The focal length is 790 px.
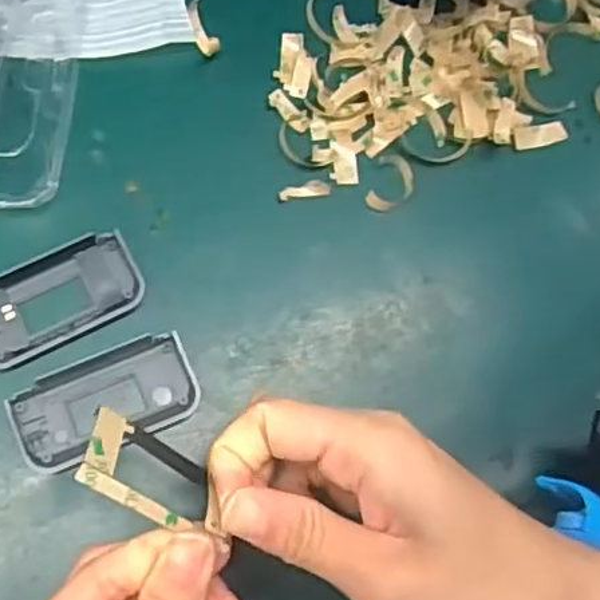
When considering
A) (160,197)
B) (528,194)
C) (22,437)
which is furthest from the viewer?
(528,194)

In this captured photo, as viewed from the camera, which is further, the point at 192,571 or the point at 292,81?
the point at 292,81

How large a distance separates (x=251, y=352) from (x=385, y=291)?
67 millimetres

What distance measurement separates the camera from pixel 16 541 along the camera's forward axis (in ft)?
0.996

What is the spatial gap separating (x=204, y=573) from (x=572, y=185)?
25.6 centimetres

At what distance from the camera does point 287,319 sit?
35.1 cm

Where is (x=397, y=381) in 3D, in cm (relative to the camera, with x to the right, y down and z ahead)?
(4.0, 3.4, 35.4)

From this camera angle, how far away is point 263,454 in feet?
0.889

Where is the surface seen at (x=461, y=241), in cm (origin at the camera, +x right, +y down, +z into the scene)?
(7.1, -2.7, 37.7)

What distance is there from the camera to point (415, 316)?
36.2 centimetres

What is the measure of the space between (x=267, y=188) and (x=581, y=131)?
157 mm

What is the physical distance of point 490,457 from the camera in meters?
0.352

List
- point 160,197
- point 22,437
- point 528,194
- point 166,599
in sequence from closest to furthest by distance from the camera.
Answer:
point 166,599, point 22,437, point 160,197, point 528,194

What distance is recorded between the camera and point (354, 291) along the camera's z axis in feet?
1.180

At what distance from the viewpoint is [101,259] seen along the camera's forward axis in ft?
1.099

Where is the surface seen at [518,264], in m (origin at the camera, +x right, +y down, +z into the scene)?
(0.097, -0.017, 0.382)

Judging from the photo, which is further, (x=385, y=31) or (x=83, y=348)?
(x=385, y=31)

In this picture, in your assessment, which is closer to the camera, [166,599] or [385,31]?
[166,599]

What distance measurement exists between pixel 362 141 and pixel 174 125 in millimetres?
87

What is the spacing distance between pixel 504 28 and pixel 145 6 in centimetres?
17.8

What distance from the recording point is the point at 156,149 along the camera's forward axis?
0.358 metres

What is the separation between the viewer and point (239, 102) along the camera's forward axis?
1.220ft

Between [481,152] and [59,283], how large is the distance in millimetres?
206
